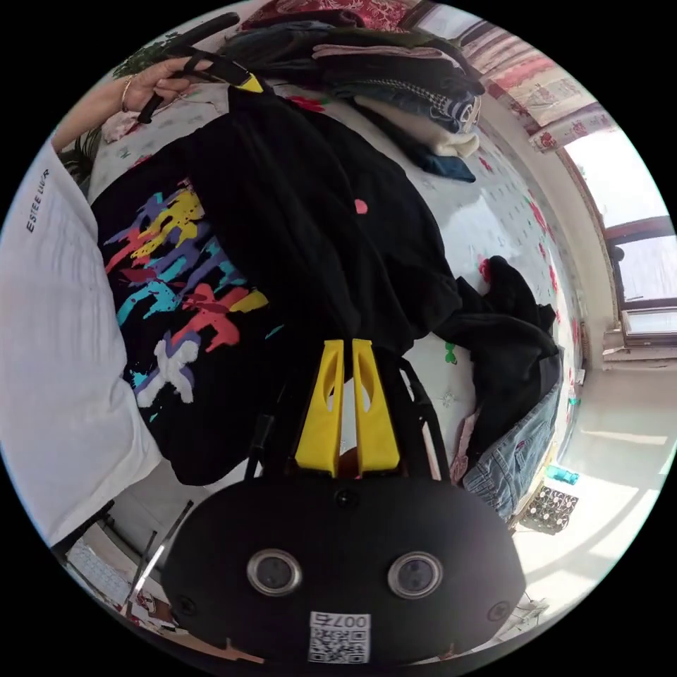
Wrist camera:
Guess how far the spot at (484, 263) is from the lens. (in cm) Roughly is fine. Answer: 41 cm
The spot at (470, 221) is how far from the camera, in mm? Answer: 408 mm
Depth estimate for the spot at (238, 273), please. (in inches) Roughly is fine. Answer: 9 in
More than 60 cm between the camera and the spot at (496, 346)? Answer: No
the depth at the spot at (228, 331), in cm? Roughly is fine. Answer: 24 cm
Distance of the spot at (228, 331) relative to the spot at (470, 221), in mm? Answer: 627 mm
